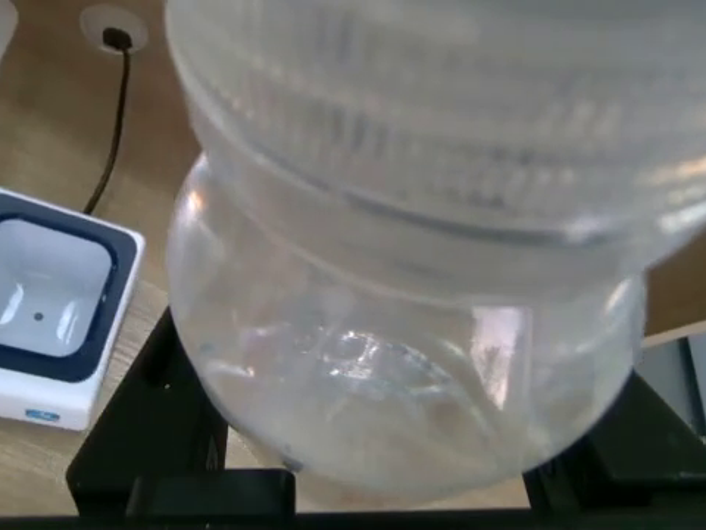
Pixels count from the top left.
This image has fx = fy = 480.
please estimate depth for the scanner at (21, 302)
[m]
It's roughly 0.260 meters from the lens.
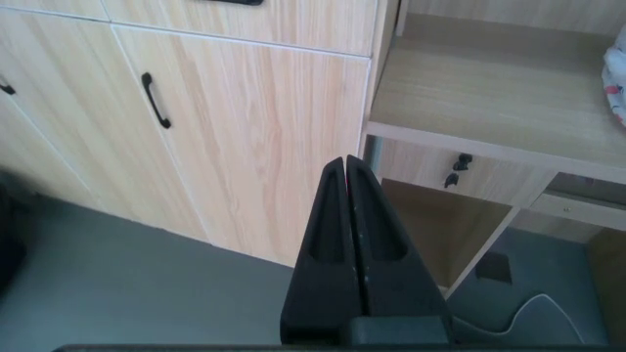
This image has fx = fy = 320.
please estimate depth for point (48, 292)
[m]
It's roughly 0.968 meters from the lens.
